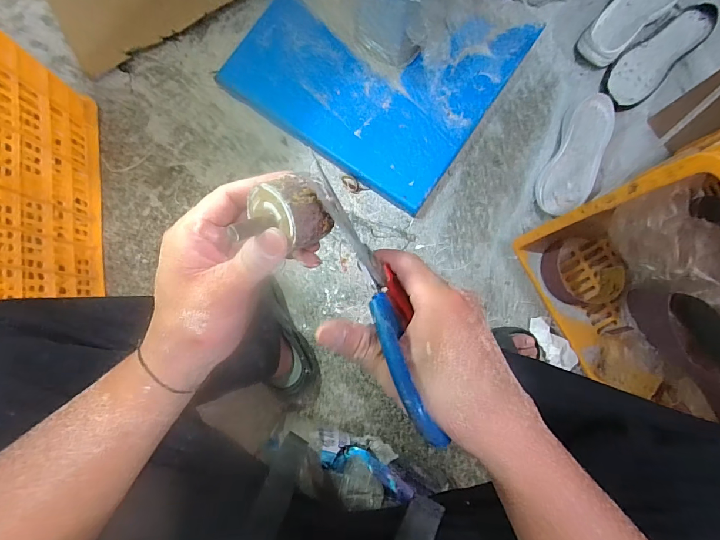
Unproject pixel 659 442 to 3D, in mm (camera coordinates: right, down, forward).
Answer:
(282, 162, 348)

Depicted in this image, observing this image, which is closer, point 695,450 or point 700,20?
point 695,450

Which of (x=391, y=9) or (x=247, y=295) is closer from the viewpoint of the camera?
(x=247, y=295)

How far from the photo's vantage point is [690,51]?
2.623 feet

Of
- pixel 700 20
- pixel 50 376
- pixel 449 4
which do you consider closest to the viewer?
pixel 50 376

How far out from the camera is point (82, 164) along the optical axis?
0.81 m

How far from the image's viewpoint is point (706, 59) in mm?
797

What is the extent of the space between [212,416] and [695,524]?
28.26 inches

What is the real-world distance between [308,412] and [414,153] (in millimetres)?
563

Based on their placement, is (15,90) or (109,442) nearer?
(109,442)

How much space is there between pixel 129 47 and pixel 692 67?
1192mm

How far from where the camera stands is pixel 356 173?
2.551 feet

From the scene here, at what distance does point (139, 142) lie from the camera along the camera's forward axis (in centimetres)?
83.4

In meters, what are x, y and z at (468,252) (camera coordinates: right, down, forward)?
(0.229, -0.035, 0.796)

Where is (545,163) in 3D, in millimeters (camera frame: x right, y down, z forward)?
(391, -223, 797)

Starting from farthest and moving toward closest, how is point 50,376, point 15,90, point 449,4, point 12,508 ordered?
point 15,90 → point 449,4 → point 50,376 → point 12,508

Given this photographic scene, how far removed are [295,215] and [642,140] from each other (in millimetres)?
893

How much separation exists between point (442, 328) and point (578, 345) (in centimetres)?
68.2

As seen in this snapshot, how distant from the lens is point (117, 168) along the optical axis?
0.83m

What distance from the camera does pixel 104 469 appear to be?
0.24m

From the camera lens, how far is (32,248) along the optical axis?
630mm

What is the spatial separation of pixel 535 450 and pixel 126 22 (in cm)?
106.2

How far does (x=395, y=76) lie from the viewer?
782 mm
